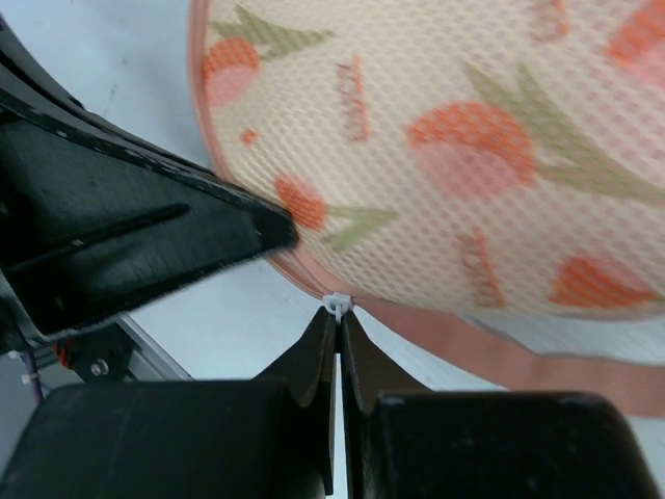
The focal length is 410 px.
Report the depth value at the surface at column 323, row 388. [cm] 8.1 cm
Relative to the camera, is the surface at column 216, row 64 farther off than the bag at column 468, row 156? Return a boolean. true
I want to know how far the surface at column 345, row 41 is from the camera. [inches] 4.4 in
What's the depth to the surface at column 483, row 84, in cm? 9.6 cm
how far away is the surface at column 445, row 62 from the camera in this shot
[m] 0.099 m
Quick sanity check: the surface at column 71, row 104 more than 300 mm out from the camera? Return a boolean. false
